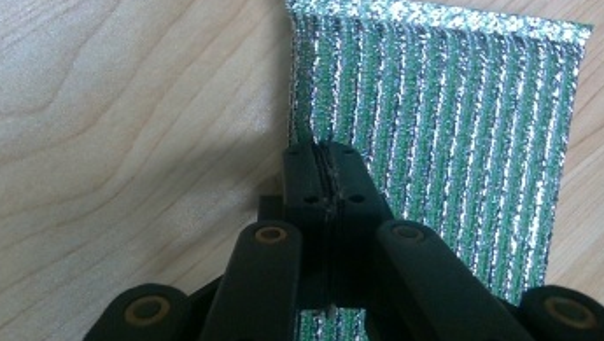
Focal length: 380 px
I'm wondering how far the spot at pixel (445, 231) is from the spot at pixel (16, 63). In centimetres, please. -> In the real scene, the spot at pixel (16, 63) and the spot at pixel (445, 231) are separated by 13.0 centimeters, point to point.
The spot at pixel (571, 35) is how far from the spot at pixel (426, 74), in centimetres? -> Taking depth into account, the spot at pixel (426, 74) and the spot at pixel (571, 35) are 5.4 centimeters apart.
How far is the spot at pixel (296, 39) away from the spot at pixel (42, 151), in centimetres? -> The 3D distance between the spot at pixel (296, 39) and the spot at pixel (42, 151) comes to 7.3 centimeters.
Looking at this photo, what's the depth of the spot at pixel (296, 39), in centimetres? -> From the viewpoint of this photo, the spot at pixel (296, 39) is 9.9 centimeters away.
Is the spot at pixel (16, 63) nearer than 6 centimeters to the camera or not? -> nope
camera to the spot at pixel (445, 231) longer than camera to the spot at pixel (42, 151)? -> yep
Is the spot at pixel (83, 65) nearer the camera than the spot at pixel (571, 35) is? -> yep
